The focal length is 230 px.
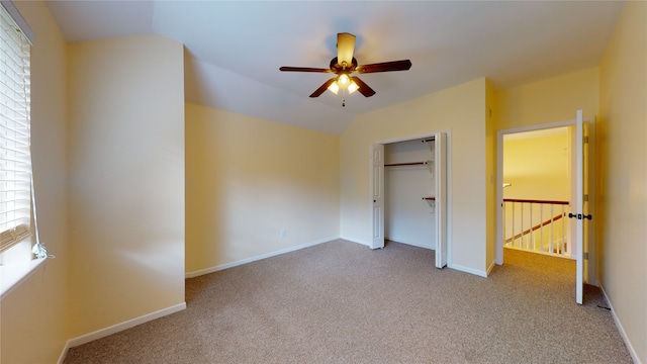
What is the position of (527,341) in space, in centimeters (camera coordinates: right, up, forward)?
(159, -124, 178)

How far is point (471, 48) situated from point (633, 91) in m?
1.20

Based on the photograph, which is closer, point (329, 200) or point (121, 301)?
point (121, 301)

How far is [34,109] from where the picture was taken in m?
1.34

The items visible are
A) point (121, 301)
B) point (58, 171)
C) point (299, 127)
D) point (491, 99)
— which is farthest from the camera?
point (299, 127)

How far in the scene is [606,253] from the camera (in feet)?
7.80

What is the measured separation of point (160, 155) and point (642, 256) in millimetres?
3674

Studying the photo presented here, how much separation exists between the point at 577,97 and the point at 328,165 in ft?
12.0

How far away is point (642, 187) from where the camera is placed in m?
1.50

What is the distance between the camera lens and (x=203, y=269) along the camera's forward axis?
311 cm

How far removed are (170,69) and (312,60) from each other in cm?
139

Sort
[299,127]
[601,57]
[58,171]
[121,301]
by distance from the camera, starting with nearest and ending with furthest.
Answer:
[58,171]
[121,301]
[601,57]
[299,127]

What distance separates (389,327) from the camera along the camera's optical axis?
1.97 m

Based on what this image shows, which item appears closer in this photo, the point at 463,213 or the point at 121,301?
the point at 121,301

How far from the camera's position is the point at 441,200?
326 centimetres

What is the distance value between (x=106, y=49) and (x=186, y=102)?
42.7 inches

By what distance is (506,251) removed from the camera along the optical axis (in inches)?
157

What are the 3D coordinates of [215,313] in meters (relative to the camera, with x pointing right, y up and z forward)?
(-1.03, -1.26, 2.18)

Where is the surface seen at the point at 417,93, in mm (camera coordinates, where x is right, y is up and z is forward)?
(1396, 1321, 3410)

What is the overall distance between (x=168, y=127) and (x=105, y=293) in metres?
1.48

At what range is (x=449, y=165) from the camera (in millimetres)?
3275

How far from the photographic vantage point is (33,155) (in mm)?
1335

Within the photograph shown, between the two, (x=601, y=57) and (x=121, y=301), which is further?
(x=601, y=57)
